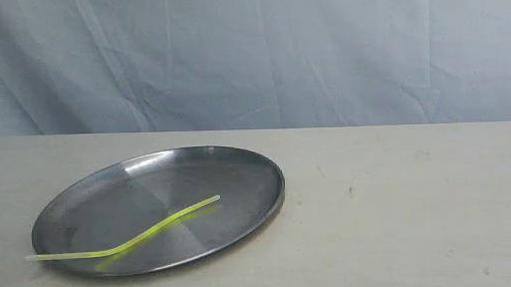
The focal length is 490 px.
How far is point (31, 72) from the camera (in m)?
0.896
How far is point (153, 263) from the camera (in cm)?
46.2
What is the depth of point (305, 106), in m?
0.838
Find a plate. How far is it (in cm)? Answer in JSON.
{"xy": [213, 175], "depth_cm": 60.8}
